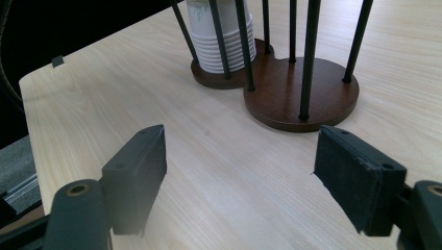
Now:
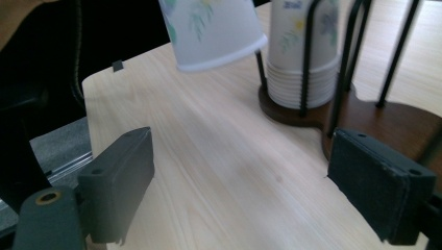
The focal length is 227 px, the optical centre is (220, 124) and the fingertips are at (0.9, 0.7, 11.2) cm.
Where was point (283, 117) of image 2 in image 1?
[212, 82]
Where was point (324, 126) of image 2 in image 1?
[245, 83]
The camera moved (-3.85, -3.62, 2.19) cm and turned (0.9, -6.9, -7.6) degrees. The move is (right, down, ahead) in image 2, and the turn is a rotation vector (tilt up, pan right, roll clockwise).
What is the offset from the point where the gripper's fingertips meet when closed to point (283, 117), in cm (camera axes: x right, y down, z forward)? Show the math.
Match in image 1: (212, 82)
Lens distortion: small
With the camera's turn undone = (212, 82) rotated by (-0.9, 6.9, 7.6) degrees = (245, 87)
Disparity in x = 245 − 283 = -38 px
Pixels from centre = 245 − 220 = 25 px
Depth = (focal length × move right − pixels from centre × move ahead) ÷ disparity = (227 × (-3.85) − 25 × 2.19) ÷ (-38) = (-873.95 − 54.75) ÷ (-38) = -928.7 ÷ (-38) = 24.4 cm
Right of the camera = (x − centre x) × depth ÷ focal length = (283 − 220) × 24.4 ÷ 227 = 6.8 cm
Down from the camera = (y − centre y) × depth ÷ focal length = (117 − 124) × 24.4 ÷ 227 = -0.8 cm
From the fingertips = (right, down, depth) − fingertips = (6.8, -0.8, 24.4) − (0.9, 0.7, 11.2) = (5.9, -1.5, 13.2) cm
Would the fingertips close on that exact spot? no
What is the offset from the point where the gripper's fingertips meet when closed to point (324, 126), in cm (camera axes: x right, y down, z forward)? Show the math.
Match in image 1: (245, 83)
Lens distortion: small
With the camera's turn undone = (245, 83) rotated by (-0.9, 6.9, 7.6) degrees = (278, 91)
Disparity in x = 278 − 324 = -46 px
Pixels from centre = 278 − 220 = 58 px
Depth = (focal length × move right − pixels from centre × move ahead) ÷ disparity = (227 × (-3.85) − 58 × 2.19) ÷ (-46) = (-873.95 − 127.02) ÷ (-46) = -1000.97 ÷ (-46) = 21.8 cm
Right of the camera = (x − centre x) × depth ÷ focal length = (324 − 220) × 21.8 ÷ 227 = 10.0 cm
Down from the camera = (y − centre y) × depth ÷ focal length = (126 − 124) × 21.8 ÷ 227 = 0.2 cm
From the fingertips = (right, down, depth) − fingertips = (10.0, 0.2, 21.8) − (0.9, 0.7, 11.2) = (9.1, -0.5, 10.6) cm
Would the fingertips close on that exact spot? no
